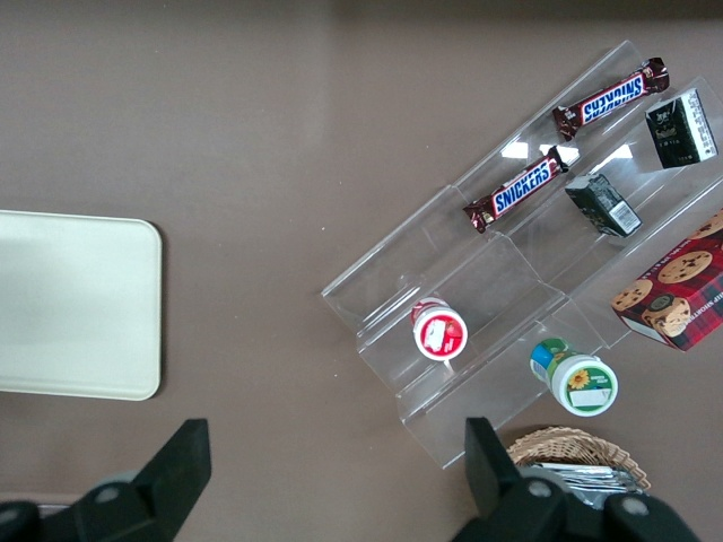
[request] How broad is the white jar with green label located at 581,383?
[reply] ~47 millimetres.
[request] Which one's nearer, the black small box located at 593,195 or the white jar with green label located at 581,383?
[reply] The white jar with green label.
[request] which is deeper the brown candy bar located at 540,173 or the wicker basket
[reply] The wicker basket.
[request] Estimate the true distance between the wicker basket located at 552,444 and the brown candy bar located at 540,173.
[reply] ~355 millimetres.
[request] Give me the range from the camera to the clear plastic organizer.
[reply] ~598 millimetres.
